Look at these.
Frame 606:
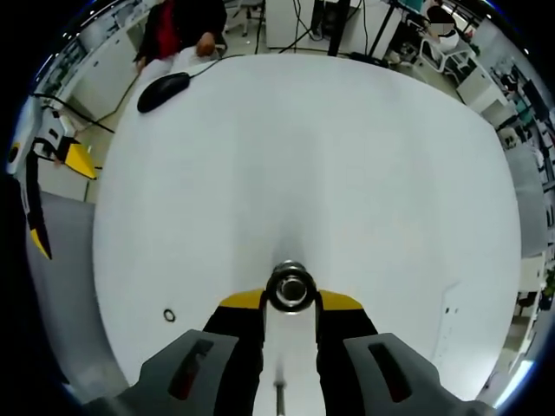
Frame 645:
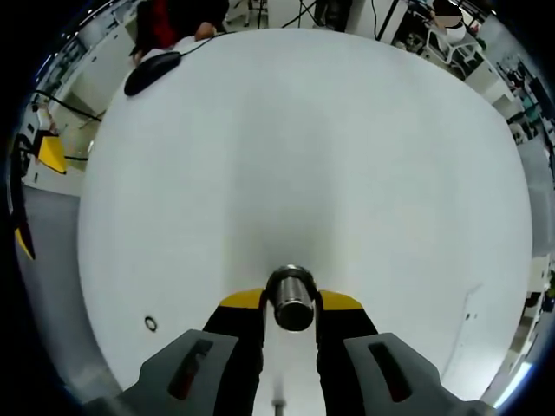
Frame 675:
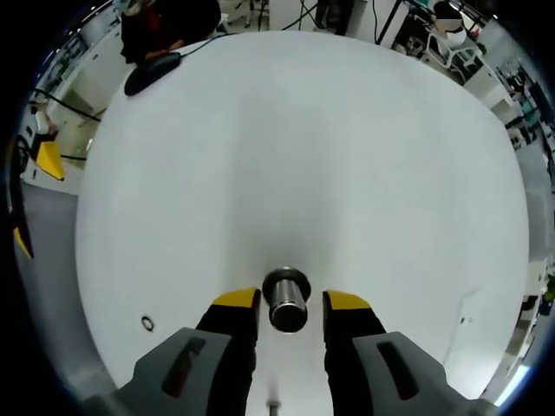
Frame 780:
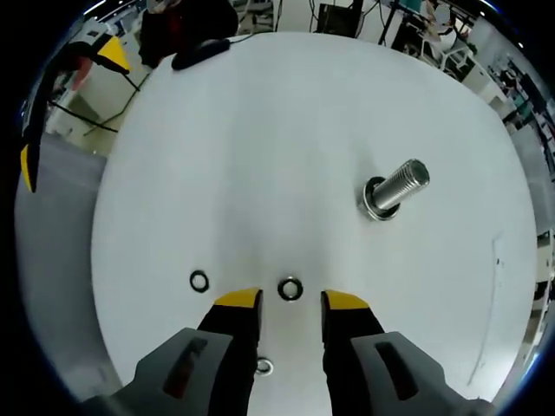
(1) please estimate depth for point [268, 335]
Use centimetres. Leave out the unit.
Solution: 12.1
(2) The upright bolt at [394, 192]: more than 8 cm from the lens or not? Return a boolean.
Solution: True
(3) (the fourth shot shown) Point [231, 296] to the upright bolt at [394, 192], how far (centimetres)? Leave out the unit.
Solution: 11.6
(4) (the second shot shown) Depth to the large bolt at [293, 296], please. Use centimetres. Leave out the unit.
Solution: 8.3
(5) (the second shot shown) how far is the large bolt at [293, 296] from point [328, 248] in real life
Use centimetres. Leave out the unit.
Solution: 6.8
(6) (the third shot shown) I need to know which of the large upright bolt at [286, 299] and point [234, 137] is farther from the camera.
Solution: point [234, 137]
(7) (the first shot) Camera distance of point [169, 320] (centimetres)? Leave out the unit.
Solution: 16.4
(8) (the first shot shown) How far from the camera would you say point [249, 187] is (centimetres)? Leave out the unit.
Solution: 19.8
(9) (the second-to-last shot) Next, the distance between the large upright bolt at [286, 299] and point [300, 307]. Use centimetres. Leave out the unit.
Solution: 0.8
